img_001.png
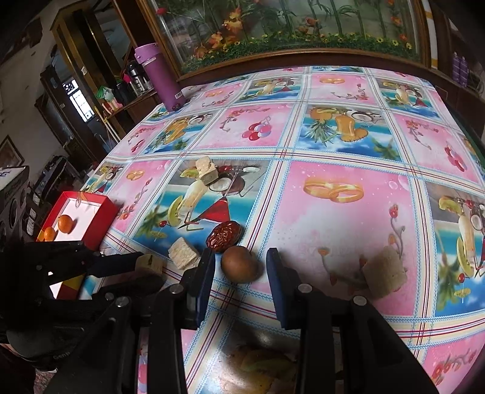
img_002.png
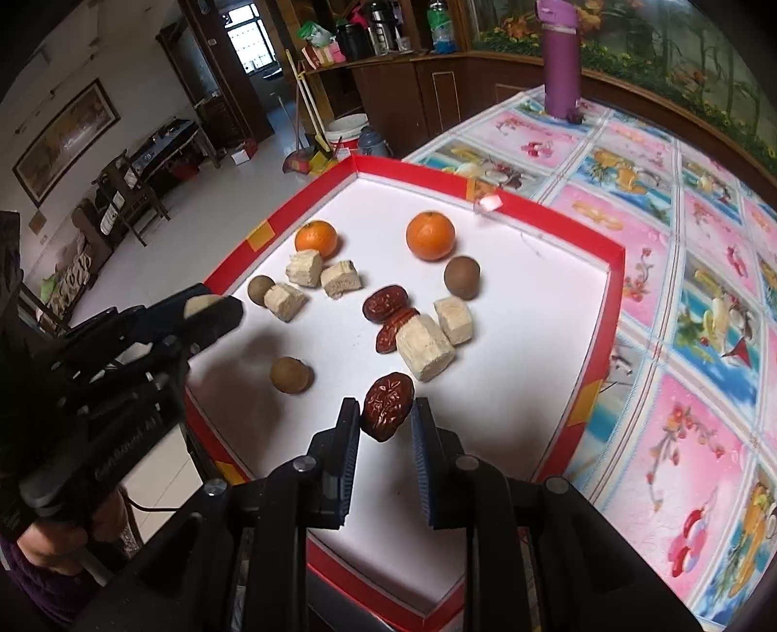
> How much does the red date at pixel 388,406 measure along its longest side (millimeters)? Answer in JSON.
{"answer_mm": 29}
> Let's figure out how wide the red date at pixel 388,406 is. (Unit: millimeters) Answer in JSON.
{"answer_mm": 18}
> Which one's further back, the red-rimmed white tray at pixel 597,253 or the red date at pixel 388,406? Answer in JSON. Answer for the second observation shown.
{"answer": "red-rimmed white tray"}
